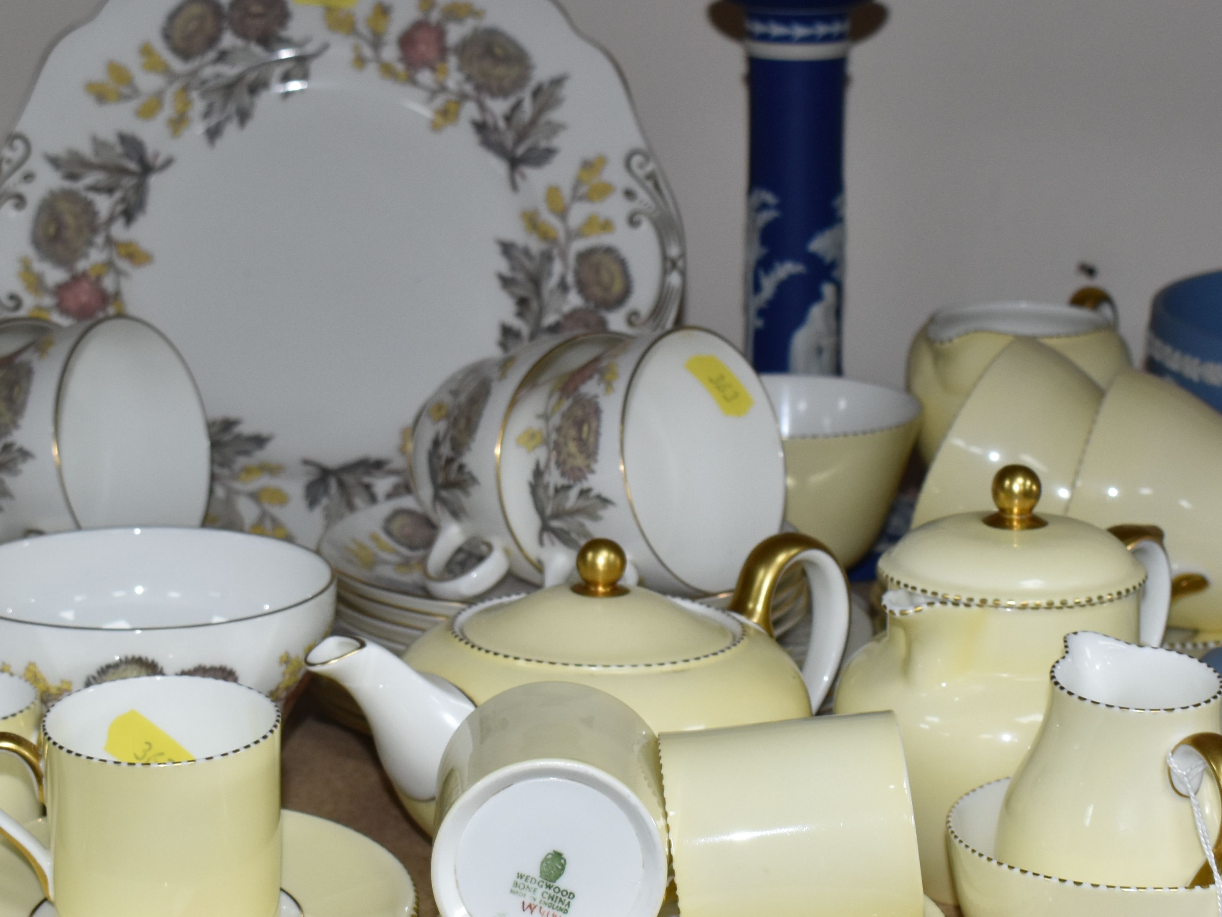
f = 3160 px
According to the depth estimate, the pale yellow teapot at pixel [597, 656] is 32 in from the camera.
